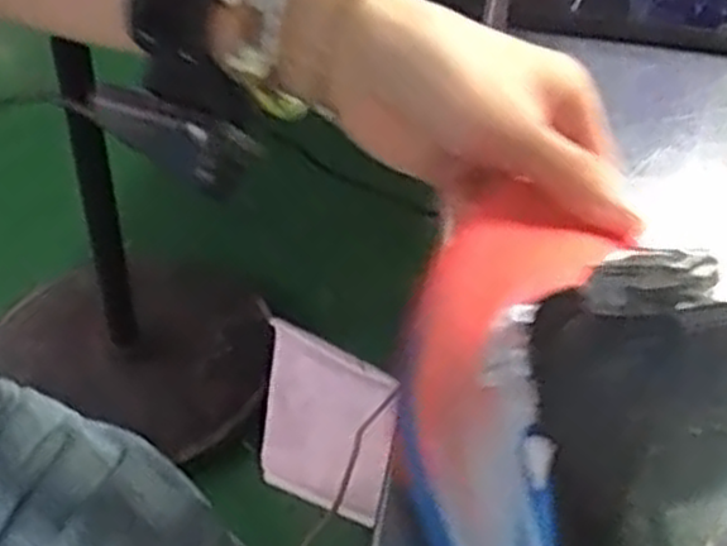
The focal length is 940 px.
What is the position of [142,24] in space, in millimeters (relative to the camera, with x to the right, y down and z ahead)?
(-82, -93, 357)

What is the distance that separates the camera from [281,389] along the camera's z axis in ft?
3.583

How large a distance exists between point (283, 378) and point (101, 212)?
29.7cm

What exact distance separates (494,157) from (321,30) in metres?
0.076

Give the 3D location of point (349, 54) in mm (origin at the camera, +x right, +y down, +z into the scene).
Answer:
(-5, -76, 329)

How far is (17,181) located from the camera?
104.9 cm

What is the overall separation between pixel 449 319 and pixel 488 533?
0.247 feet

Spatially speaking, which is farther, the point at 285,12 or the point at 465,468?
the point at 285,12

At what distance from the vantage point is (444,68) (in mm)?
316

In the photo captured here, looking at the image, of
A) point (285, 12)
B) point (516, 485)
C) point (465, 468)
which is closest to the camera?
point (516, 485)

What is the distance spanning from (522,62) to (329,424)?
77.7 centimetres

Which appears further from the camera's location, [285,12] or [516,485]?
[285,12]

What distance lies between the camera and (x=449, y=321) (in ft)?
0.923

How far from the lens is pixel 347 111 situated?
348 millimetres

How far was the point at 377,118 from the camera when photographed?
0.341 m

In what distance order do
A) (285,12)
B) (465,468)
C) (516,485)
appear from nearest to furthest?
(516,485) → (465,468) → (285,12)

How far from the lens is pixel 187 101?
378 mm

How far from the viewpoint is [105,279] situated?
1.188 metres

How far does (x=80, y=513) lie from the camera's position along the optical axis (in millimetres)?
380

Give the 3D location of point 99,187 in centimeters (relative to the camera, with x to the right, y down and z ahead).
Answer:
(-30.7, -10.0, 112.1)

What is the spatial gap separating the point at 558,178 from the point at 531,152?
0.041 ft

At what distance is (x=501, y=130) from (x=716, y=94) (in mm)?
224
